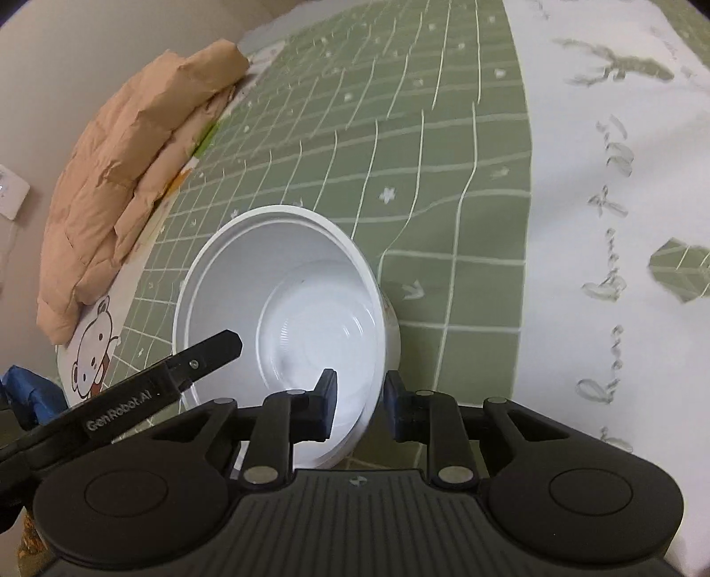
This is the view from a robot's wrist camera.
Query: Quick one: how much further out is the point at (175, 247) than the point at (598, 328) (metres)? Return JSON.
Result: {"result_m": 0.260}
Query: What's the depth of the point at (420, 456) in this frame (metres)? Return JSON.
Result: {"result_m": 0.183}
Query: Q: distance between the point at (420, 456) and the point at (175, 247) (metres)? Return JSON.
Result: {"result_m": 0.418}
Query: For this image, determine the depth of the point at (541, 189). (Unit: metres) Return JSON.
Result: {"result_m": 0.191}
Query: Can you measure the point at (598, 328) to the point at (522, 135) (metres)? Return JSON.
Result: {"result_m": 0.161}
